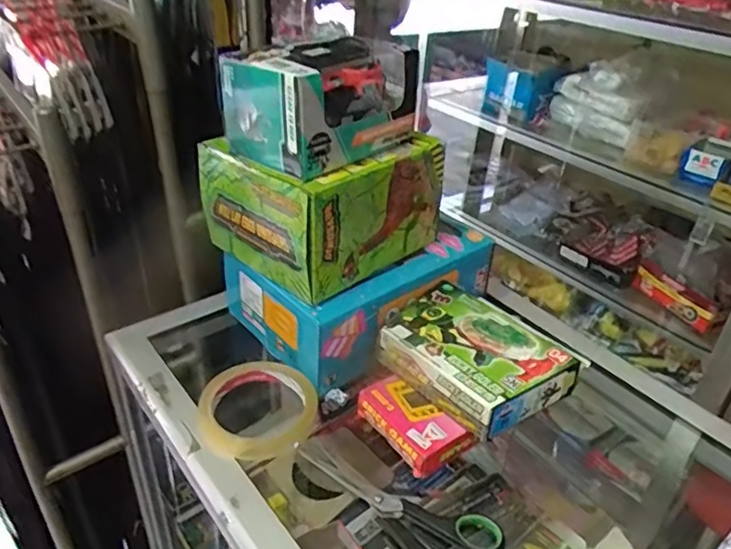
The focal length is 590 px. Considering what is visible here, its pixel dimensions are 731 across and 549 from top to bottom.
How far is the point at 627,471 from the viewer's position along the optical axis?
50.23 inches

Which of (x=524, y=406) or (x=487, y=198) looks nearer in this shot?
(x=524, y=406)

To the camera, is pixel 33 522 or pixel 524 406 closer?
pixel 524 406

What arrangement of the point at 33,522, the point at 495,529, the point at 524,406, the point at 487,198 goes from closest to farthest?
the point at 495,529 < the point at 524,406 < the point at 33,522 < the point at 487,198

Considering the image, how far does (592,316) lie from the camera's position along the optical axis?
4.271 feet

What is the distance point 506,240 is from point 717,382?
1.917 feet

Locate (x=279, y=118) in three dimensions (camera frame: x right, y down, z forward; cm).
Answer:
(-6.2, -11.1, 41.9)

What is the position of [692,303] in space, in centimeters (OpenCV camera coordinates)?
(53.8, 4.8, 96.9)

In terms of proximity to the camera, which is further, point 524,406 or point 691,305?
point 691,305

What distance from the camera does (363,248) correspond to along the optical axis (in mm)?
490

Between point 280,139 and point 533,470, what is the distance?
4.030ft

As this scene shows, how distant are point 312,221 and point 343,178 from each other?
0.132 feet

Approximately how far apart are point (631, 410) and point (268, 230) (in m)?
1.11

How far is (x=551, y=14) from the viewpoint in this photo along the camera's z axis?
1.39m

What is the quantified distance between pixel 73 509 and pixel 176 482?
0.33 metres

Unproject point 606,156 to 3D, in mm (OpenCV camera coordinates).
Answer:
(437, -214, 1066)

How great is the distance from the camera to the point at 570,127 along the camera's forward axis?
3.682 feet

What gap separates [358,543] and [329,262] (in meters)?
0.33

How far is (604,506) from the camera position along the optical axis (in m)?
1.39

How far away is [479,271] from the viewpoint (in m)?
0.59

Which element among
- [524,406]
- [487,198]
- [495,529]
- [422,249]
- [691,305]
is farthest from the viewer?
[487,198]

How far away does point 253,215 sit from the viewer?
47.7 centimetres

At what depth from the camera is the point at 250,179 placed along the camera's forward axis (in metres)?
0.47
